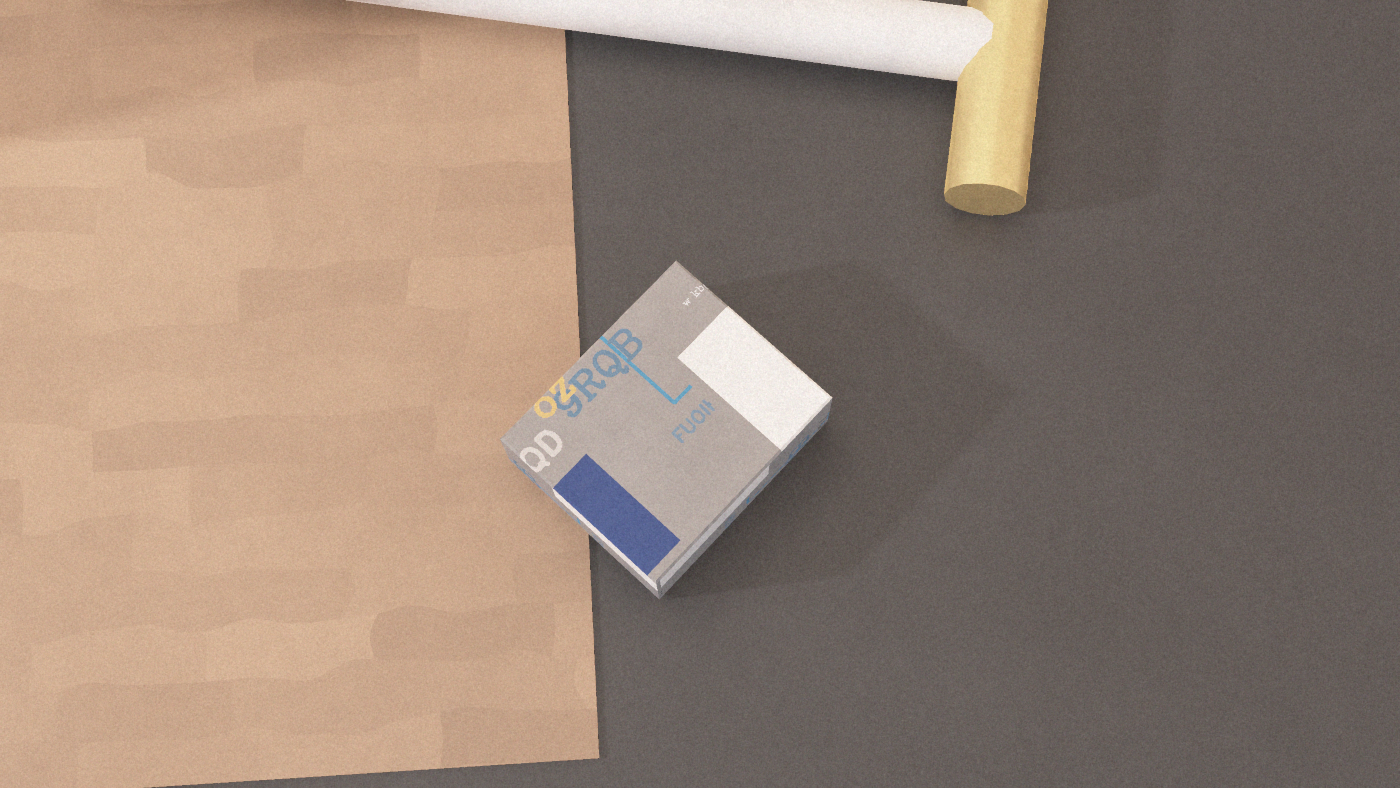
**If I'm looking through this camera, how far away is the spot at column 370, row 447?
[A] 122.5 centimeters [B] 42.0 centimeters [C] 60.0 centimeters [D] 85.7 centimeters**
[C] 60.0 centimeters

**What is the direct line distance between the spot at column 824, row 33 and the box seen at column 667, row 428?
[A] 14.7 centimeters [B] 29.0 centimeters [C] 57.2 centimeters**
[A] 14.7 centimeters

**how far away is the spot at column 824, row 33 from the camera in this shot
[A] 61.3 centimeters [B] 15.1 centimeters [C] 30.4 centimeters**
[A] 61.3 centimeters

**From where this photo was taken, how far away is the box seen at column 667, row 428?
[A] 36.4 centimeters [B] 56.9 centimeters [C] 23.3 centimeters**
[B] 56.9 centimeters

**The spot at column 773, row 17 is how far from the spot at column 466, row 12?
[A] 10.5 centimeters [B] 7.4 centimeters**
[A] 10.5 centimeters

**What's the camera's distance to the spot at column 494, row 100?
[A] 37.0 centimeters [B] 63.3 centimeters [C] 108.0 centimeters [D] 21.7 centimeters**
[B] 63.3 centimeters

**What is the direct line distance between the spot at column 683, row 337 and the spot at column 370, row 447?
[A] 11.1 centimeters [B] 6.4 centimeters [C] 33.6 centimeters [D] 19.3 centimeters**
[A] 11.1 centimeters

